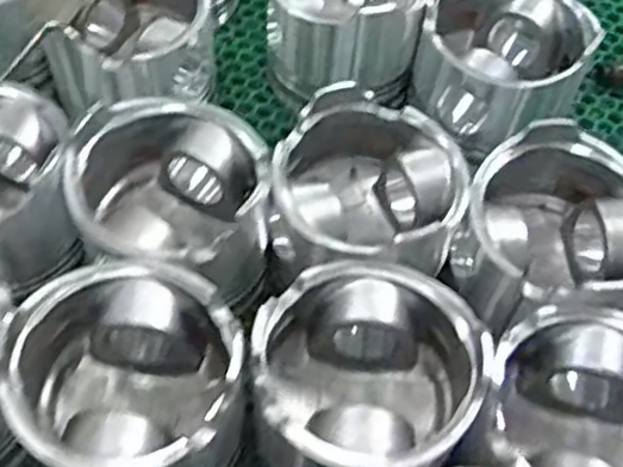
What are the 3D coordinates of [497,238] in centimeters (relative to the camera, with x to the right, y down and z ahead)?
(8.5, 0.3, 35.5)

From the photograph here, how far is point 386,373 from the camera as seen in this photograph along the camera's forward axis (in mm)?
363

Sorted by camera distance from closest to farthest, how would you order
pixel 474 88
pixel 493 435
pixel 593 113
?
pixel 493 435 → pixel 474 88 → pixel 593 113

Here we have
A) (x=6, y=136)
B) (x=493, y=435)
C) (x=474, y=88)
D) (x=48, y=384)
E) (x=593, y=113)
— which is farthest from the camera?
(x=593, y=113)

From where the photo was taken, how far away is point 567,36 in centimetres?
43.9

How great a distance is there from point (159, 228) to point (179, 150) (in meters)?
0.043

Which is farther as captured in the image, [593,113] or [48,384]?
[593,113]

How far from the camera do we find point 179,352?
0.343 m

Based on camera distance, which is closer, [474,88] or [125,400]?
[125,400]

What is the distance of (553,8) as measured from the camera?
0.447m

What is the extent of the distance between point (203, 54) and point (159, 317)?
175mm

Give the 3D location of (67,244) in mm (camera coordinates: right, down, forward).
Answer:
(-120, 6, 377)

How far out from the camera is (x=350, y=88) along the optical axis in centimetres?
37.7

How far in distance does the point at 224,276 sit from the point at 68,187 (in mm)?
81

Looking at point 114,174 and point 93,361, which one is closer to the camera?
point 93,361

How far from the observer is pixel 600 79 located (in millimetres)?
505

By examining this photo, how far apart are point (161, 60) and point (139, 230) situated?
111 mm

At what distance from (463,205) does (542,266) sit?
3.26 inches

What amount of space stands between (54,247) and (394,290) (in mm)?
166

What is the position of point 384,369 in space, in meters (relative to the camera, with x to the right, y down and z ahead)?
(0.034, 0.065, 0.364)

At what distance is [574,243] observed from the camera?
1.296 ft

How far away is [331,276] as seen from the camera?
13.01 inches

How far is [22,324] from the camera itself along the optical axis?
303mm
